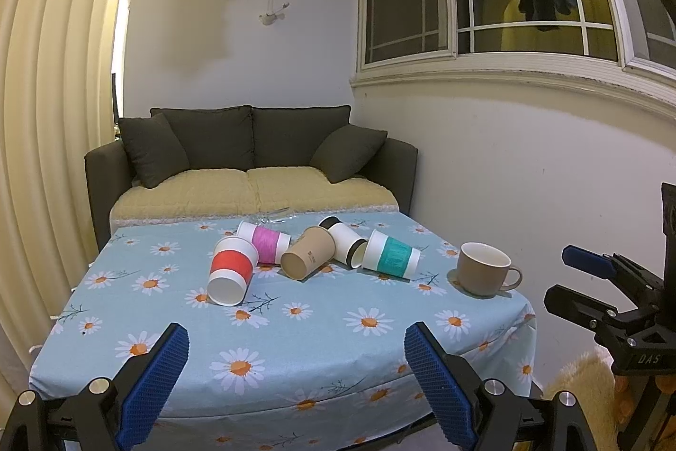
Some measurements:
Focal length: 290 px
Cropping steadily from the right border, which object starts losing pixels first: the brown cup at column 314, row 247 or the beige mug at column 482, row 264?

the beige mug

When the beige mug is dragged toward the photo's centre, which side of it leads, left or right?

left

